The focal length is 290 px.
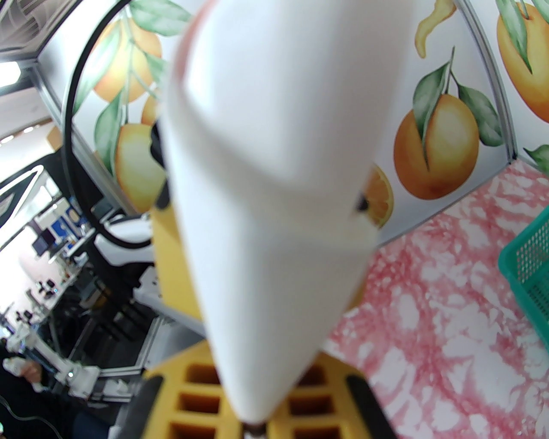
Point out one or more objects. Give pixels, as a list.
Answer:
- green basket [529, 266]

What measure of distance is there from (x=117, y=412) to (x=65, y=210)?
13.972ft

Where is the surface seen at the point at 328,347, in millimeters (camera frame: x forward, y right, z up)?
(490, 136, -272)

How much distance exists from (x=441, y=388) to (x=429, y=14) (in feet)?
2.423

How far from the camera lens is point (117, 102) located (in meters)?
0.584

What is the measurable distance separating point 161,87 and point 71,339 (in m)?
3.519

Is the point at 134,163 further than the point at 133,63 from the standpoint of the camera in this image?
Yes

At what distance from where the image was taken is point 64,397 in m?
0.698

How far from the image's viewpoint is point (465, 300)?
0.372 meters

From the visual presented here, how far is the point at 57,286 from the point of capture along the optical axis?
287.9cm

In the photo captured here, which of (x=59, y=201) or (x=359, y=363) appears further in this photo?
(x=59, y=201)

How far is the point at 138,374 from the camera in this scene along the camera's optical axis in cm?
69.1

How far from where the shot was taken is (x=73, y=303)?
2.943m

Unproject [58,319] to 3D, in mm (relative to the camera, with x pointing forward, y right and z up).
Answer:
(2677, -2520, -1423)

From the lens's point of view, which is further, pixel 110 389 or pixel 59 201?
pixel 59 201

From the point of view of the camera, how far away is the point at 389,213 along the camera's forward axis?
675 mm

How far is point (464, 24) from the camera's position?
425 mm

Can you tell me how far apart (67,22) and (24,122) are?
3.384 metres
